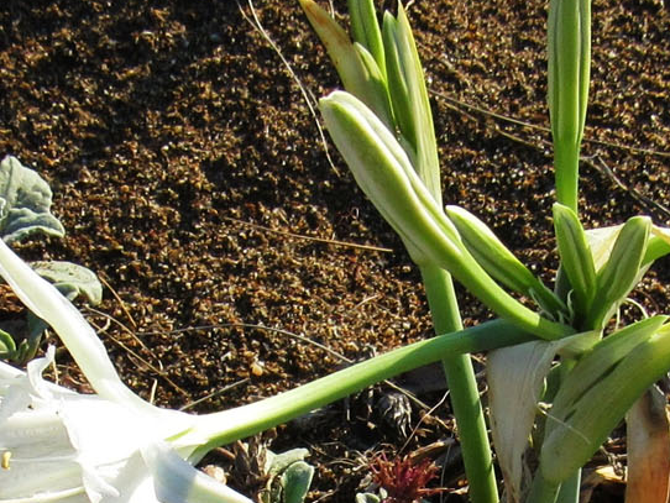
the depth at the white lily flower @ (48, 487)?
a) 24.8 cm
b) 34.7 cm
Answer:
a) 24.8 cm
